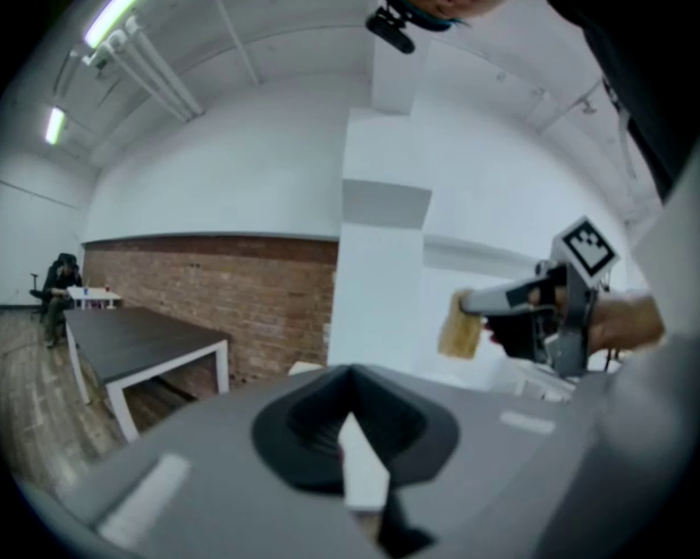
Prompt: how about the scrubber at (460, 327), is it farther than 400 millimetres from the camera
Response: No

Prompt: The scrubber at (460, 327) to the spot at (389, 298), how far (mm)? Leave out the unit.
Response: 600

Prompt: Range to the spot at (191, 243) (mm)? Leave out the unit.
Response: 1003

